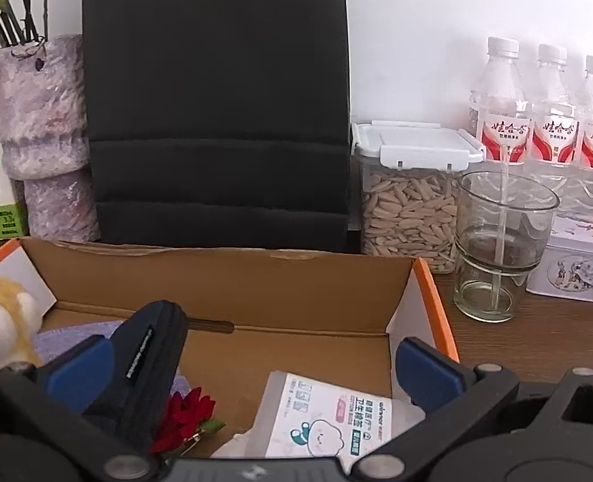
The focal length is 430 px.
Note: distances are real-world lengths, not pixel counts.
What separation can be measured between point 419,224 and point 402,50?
0.621ft

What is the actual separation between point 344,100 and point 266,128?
72 millimetres

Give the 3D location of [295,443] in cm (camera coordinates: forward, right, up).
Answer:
(17.2, 0.1, -8.7)

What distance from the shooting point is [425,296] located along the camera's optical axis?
0.255m

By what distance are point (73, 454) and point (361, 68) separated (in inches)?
17.69

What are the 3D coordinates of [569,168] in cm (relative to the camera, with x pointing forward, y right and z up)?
(39.7, 29.7, 7.6)

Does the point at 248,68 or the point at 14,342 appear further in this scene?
the point at 248,68

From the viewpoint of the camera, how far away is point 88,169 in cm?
43.8

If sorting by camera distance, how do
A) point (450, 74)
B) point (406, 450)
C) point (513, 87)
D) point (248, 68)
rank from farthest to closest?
point (450, 74) → point (513, 87) → point (248, 68) → point (406, 450)

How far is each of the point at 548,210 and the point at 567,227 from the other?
0.094 meters

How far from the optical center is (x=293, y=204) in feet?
1.269

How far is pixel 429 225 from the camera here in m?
0.382

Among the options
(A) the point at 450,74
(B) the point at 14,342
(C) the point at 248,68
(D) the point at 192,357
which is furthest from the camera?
(A) the point at 450,74

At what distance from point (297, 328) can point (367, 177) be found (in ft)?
0.469

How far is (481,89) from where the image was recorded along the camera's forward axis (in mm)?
389

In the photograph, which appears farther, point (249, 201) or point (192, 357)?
point (249, 201)

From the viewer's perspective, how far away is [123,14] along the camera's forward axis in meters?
0.335

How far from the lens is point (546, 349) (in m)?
0.301

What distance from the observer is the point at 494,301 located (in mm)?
333

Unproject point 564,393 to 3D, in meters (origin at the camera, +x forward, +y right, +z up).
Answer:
(0.074, 0.057, -0.031)

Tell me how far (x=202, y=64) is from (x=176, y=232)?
0.540 ft

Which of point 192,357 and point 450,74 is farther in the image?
point 450,74

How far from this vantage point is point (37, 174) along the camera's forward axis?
15.49 inches
